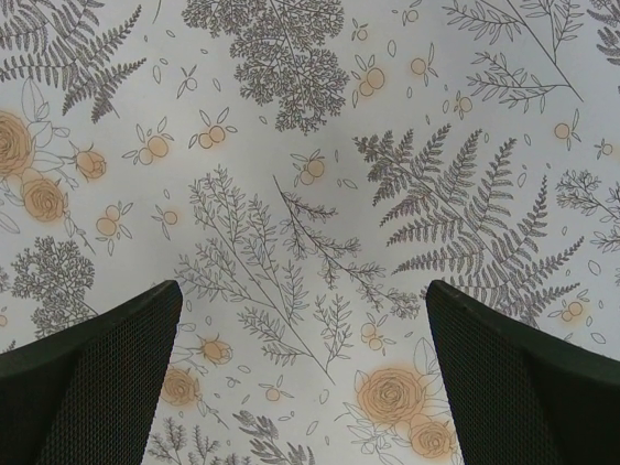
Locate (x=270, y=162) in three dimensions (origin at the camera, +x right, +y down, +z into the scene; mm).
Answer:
(-23, -41, 254)

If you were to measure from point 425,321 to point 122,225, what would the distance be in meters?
0.197

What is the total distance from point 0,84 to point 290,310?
0.221 m

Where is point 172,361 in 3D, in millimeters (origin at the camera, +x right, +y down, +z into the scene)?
(-91, 85, 283)

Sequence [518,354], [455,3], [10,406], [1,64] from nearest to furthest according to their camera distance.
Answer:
[10,406] → [518,354] → [455,3] → [1,64]

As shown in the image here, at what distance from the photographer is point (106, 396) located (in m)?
0.095

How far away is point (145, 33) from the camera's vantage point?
0.800 feet

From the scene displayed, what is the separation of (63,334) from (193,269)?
0.175 meters

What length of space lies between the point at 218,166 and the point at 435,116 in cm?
12.8

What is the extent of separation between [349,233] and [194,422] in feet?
0.549

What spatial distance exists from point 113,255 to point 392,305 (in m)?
0.177

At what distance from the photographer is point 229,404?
28.7cm

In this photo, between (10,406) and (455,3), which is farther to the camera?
(455,3)

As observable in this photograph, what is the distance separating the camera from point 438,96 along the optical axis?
0.242 m

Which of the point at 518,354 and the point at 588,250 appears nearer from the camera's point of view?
the point at 518,354

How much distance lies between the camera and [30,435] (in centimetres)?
6.9

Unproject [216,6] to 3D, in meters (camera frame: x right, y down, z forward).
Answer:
(-0.052, -0.126, 0.239)

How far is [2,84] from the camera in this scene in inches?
10.00

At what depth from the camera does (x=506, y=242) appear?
255 millimetres

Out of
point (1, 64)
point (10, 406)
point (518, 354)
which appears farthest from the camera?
point (1, 64)

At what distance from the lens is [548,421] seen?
0.074 m

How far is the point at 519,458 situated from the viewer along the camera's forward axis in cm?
8.5
